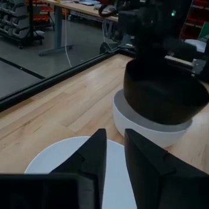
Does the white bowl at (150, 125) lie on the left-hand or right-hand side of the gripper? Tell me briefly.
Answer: Right!
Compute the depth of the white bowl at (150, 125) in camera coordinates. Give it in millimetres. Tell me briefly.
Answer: Somewhere near 328 mm.
